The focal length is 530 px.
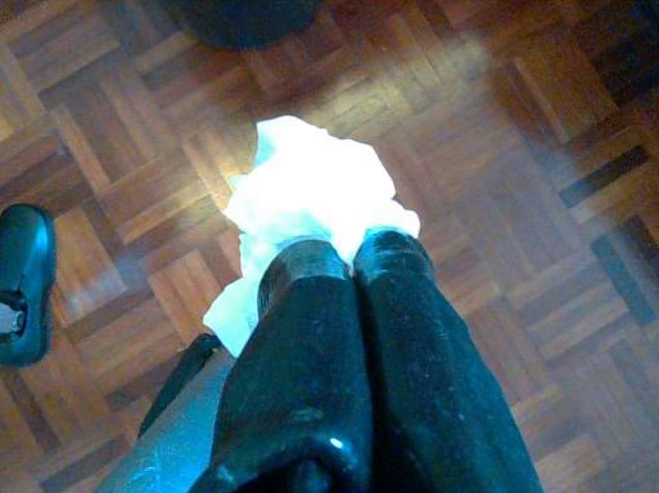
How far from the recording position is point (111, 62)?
66.0 cm

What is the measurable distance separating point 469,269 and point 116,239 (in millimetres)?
460

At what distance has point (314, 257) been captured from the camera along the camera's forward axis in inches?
3.21

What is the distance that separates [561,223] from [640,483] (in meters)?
0.350

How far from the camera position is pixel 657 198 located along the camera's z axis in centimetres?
67.6

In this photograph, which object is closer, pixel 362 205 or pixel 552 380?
pixel 362 205

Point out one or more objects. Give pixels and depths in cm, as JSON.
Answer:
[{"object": "parquet floor", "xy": [527, 114], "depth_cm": 66.4}, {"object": "crumpled white tissue", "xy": [309, 196], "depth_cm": 9.6}]

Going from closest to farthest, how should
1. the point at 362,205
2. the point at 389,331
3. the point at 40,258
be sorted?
the point at 389,331
the point at 362,205
the point at 40,258

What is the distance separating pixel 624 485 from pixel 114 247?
73.1 cm

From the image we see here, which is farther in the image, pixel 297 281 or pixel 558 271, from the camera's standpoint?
pixel 558 271

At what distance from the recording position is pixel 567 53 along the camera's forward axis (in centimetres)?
66.0

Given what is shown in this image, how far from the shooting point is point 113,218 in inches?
26.59

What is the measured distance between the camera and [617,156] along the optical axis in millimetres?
671

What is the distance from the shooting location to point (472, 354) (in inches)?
2.54

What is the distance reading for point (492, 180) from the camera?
668 millimetres

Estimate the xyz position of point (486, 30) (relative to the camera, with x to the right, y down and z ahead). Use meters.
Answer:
(0.202, -0.279, 0.659)

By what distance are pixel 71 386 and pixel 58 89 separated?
1.292 ft

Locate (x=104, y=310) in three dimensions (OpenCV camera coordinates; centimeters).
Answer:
(-30.0, 8.5, 68.1)
